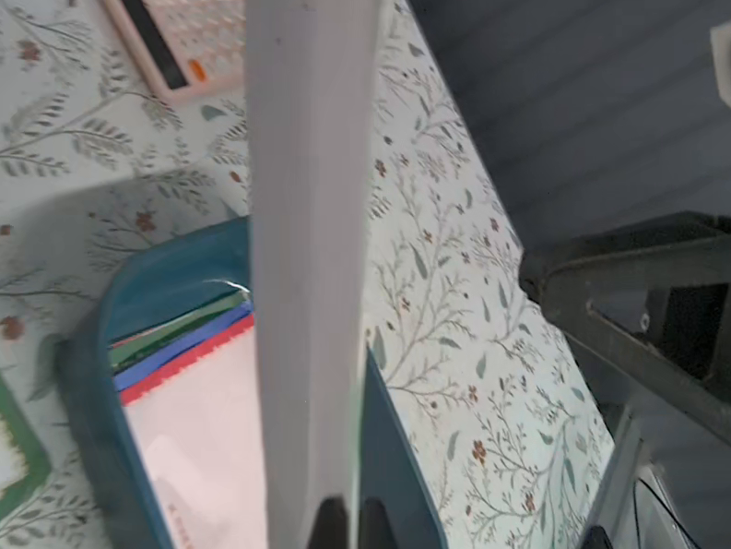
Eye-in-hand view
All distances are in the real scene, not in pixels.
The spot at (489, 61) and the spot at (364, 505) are 76.9 centimeters apart.
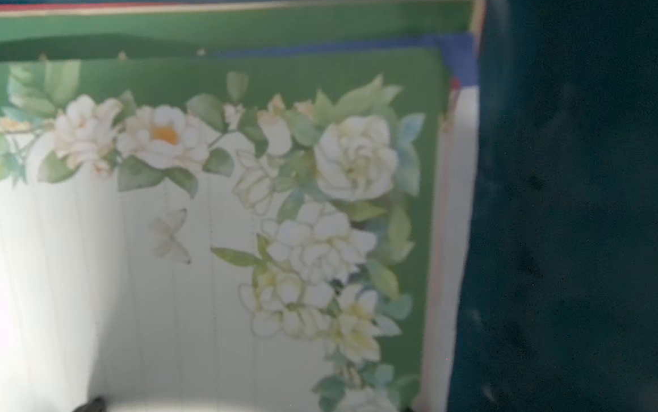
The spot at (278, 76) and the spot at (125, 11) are 3.2 centimeters apart.
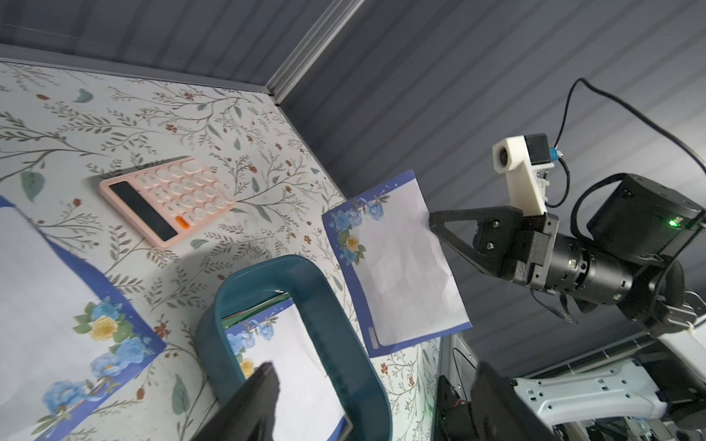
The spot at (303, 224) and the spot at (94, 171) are 28.8 centimeters apart.
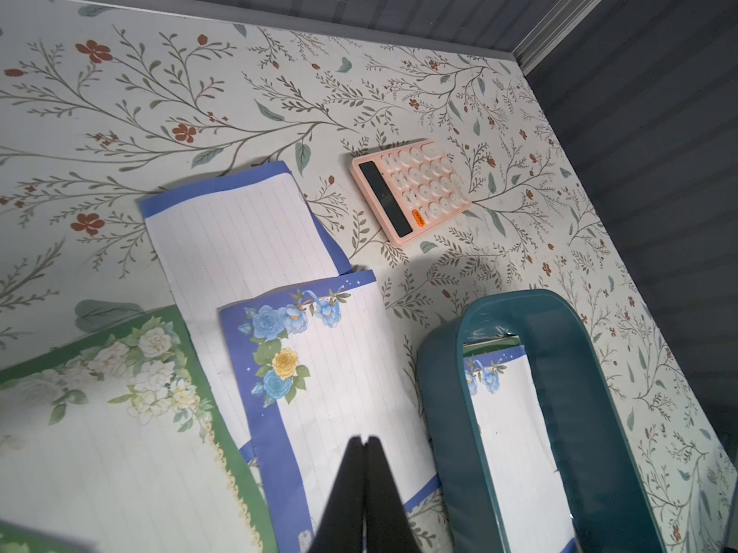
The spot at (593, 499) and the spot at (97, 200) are 44.0 centimeters apart.
